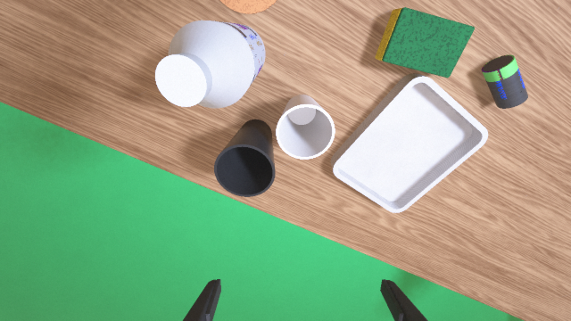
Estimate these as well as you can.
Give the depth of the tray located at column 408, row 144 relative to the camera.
380 mm
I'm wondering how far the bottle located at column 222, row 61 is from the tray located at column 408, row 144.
317 mm
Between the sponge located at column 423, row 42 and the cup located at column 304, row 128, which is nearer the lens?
The sponge
